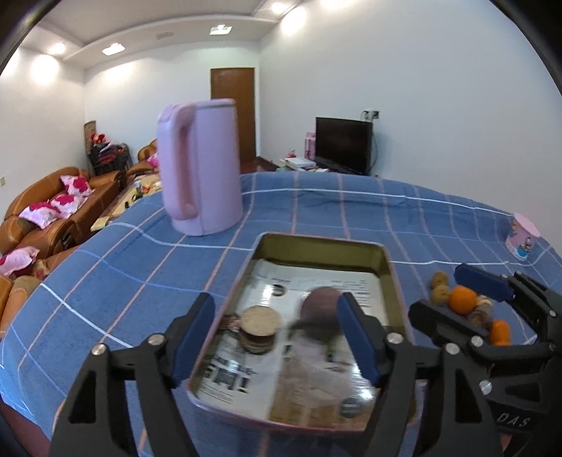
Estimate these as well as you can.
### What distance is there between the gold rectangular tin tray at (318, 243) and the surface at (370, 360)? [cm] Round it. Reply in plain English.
roughly 19 centimetres

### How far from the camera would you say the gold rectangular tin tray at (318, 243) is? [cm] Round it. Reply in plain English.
25 centimetres, roughly.

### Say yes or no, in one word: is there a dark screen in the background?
Yes

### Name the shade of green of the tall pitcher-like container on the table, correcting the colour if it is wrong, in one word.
Purple

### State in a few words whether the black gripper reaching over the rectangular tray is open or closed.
It is open

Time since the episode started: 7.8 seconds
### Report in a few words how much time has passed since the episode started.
7.8 seconds

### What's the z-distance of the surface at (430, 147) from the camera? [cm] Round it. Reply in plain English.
Around 103 centimetres.

